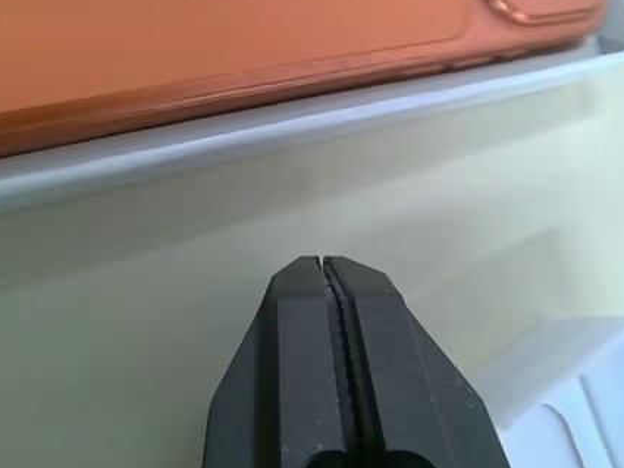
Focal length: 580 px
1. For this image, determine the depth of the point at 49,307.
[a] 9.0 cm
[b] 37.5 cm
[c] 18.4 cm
[a] 9.0 cm
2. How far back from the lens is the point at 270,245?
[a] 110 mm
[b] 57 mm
[a] 110 mm
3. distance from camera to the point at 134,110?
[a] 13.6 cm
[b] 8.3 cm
[b] 8.3 cm
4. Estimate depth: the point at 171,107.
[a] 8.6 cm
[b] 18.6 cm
[a] 8.6 cm
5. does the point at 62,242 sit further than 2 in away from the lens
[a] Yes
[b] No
[a] Yes
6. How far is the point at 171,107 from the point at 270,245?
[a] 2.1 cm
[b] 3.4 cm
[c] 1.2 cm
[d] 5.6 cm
[b] 3.4 cm
